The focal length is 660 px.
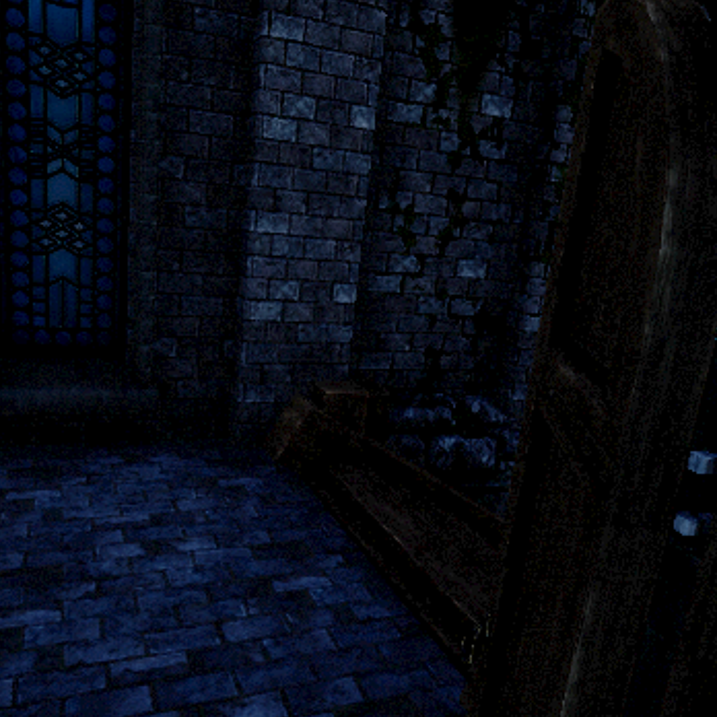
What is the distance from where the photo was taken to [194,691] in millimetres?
2908

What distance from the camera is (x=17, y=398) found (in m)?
5.02

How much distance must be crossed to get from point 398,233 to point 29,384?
351cm

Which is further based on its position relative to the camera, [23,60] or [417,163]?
[417,163]

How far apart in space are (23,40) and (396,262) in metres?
3.59

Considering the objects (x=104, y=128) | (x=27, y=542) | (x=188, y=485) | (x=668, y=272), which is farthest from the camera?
(x=104, y=128)

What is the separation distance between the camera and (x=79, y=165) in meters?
5.50

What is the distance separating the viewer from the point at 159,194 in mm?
5390

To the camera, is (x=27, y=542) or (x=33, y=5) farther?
(x=33, y=5)

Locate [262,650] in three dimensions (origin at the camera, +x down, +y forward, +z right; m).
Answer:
(1.46, 3.24, -0.48)

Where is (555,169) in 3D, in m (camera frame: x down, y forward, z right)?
(-1.82, 6.54, 1.90)

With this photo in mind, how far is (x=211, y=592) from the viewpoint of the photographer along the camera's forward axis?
12.0 ft

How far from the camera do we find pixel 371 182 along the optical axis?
612 centimetres

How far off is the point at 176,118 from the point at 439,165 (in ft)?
8.08

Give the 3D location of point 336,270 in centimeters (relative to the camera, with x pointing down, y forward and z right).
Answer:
(-77, 587, -20)

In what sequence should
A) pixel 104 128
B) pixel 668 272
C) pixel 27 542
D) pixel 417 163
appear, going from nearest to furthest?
pixel 668 272 < pixel 27 542 < pixel 104 128 < pixel 417 163

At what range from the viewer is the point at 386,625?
357 centimetres

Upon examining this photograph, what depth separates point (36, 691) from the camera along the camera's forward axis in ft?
9.15

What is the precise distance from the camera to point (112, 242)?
5739 mm

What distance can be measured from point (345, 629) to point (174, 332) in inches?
125

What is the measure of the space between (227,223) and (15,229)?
1.74 meters

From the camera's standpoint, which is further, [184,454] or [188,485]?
[184,454]
